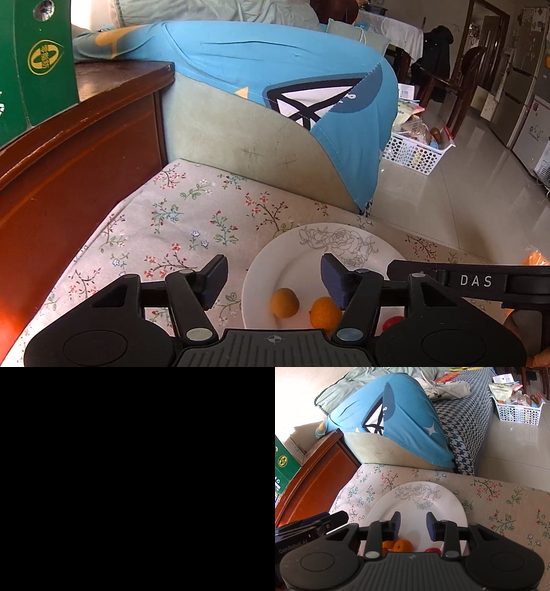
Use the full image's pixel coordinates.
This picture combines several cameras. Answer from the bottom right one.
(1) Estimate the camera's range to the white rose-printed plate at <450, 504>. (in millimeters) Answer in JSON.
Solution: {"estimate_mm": 213}
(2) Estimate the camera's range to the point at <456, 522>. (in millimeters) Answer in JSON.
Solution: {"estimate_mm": 191}
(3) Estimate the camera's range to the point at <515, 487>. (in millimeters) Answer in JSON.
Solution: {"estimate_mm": 184}
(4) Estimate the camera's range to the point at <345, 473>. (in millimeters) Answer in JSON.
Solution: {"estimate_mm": 424}
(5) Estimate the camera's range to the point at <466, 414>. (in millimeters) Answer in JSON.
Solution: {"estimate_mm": 400}
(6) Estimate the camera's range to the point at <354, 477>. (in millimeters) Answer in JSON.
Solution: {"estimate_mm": 426}
